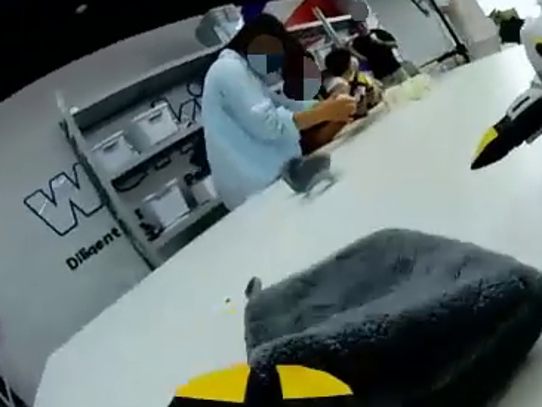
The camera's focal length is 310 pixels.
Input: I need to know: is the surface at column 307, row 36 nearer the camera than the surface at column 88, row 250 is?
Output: no
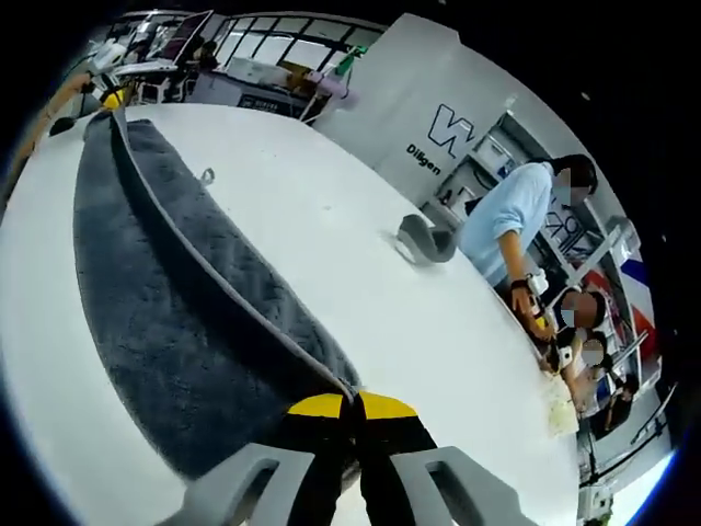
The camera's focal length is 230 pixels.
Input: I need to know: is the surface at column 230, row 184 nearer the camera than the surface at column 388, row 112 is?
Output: yes
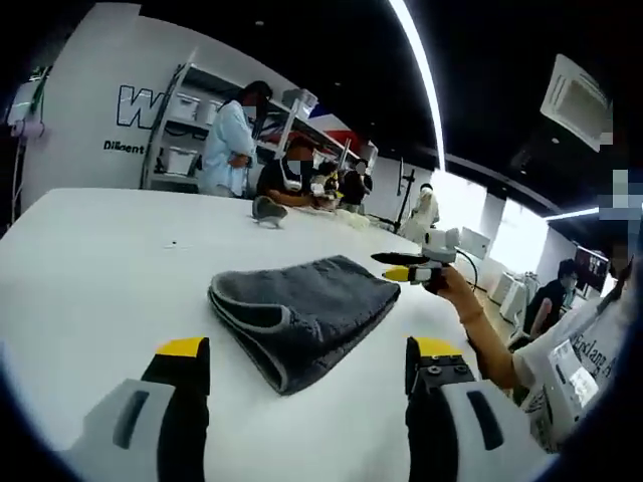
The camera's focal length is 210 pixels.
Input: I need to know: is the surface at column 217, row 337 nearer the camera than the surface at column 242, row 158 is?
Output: yes
